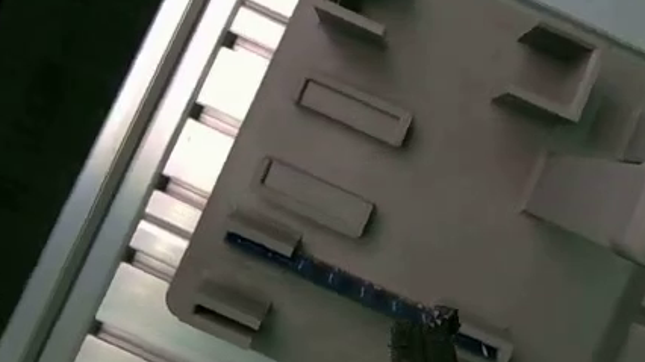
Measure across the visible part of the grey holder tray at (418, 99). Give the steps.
True size ~ 20.6 cm
Edge pixels: (248, 115), (627, 283)
Apparent size = sqrt((627 - 248)**2 + (283 - 115)**2) = 415 px
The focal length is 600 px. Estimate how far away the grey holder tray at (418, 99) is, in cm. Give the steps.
Depth = focal length * true size / apparent size = 600 * 20.6 / 415 = 29.8 cm
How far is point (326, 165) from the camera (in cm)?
29.5
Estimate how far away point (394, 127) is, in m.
0.288
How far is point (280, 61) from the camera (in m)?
0.298
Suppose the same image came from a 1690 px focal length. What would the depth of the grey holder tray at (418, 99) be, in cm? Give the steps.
Depth = focal length * true size / apparent size = 1690 * 20.6 / 415 = 83.9 cm
